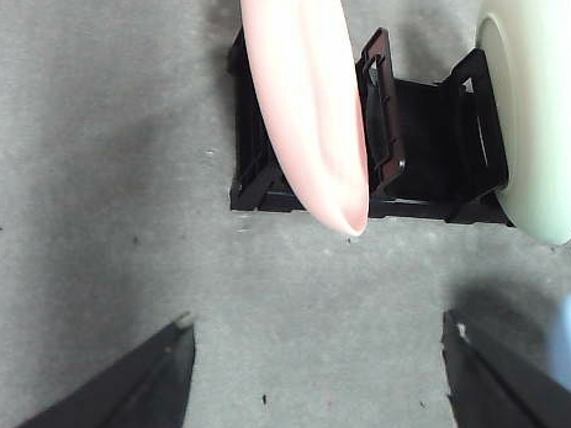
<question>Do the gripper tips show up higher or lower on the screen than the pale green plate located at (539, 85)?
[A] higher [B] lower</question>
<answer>B</answer>
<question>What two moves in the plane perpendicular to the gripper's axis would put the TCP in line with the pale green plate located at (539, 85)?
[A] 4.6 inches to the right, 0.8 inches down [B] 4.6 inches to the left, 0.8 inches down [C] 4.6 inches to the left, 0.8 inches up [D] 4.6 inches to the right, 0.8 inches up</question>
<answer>D</answer>
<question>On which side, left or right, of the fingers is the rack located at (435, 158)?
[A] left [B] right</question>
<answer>B</answer>
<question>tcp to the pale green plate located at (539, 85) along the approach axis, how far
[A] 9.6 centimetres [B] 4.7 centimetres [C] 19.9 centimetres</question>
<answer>C</answer>
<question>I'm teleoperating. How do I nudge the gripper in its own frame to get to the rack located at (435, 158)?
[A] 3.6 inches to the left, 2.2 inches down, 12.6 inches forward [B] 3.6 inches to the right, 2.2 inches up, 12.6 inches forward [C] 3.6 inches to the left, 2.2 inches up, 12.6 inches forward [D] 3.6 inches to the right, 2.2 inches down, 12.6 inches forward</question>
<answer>D</answer>
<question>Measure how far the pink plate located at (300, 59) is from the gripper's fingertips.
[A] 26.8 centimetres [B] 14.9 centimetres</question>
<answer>B</answer>
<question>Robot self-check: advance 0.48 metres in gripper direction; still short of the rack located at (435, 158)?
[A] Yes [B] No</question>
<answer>B</answer>
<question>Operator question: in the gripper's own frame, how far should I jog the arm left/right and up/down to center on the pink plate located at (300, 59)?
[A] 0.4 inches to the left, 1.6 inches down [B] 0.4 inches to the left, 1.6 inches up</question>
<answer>B</answer>
